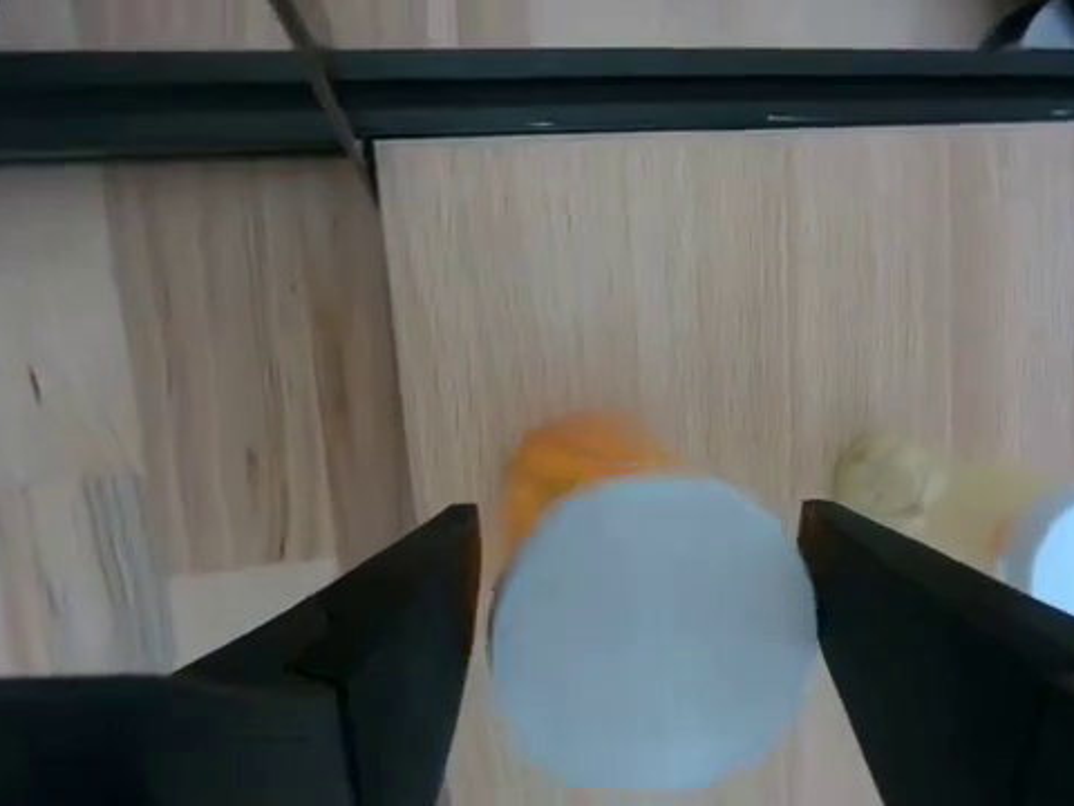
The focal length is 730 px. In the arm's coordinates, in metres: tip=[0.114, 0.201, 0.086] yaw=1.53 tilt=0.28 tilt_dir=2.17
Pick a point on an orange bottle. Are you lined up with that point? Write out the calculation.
Orange bottle: pixel (620, 587)
Going straight down, the gripper lands at: (639, 536)
Gap right in the picture ≈ -0.008 m
Gap up in the picture ≈ 0.000 m
Picture right, in the arm's axes = (cos(yaw), sin(yaw)) = (cos(1.53), sin(1.53)) = (0.041, 0.999)
Picture up, in the arm's axes = (-sin(yaw), cos(yaw)) = (-0.999, 0.041)
Move = gap right × picture right + gap up × picture up = -0.008 × (0.041, 0.999) + 0.000 × (-0.999, 0.041) = (0.000, -0.008) m
New position = tip + move = (0.114, 0.201) + (0.000, -0.008) = (0.114, 0.193) m
Distance to move = √(0.000² + (-0.008)²) = 0.008 m
Lined up (within 0.02 m)? 0.008 < 0.02, so yes
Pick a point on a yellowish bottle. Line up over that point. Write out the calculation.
Yellowish bottle: pixel (1014, 527)
Going straight down, the gripper lands at: (639, 536)
Gap right in the picture ≈ 0.063 m
Gap up in the picture ≈ -0.001 m
Picture right, in the arm's axes = (cos(yaw), sin(yaw)) = (cos(1.53), sin(1.53)) = (0.041, 0.999)
Picture up, in the arm's axes = (-sin(yaw), cos(yaw)) = (-0.999, 0.041)
Move = gap right × picture right + gap up × picture up = 0.063 × (0.041, 0.999) + (-0.001) × (-0.999, 0.041) = (0.004, 0.063) m
New position = tip + move = (0.114, 0.201) + (0.004, 0.063) = (0.118, 0.264) m
Distance to move = √(0.004² + 0.063²) = 0.063 m
Lined up to begin with (within 0.02 m)? 0.063 ≥ 0.02, so no
